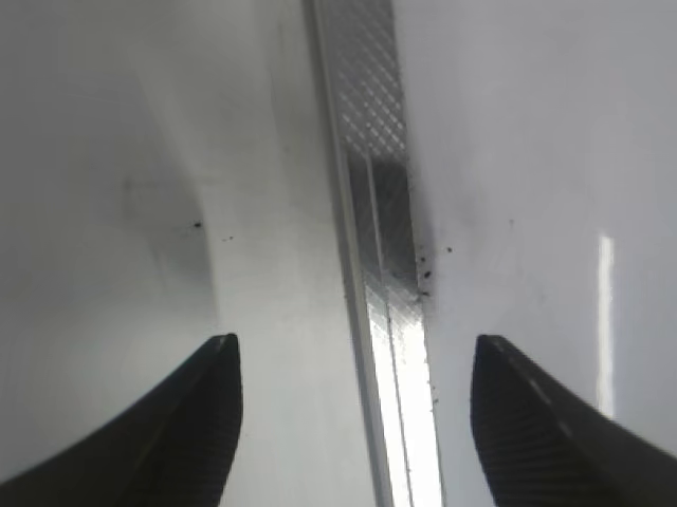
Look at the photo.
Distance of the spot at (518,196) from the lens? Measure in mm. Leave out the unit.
145
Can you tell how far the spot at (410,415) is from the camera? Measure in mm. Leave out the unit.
156
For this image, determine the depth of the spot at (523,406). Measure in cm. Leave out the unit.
9.2
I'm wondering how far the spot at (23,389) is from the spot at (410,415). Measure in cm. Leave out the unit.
10.6
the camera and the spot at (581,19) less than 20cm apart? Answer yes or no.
Yes.
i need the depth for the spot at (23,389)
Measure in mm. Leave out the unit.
135
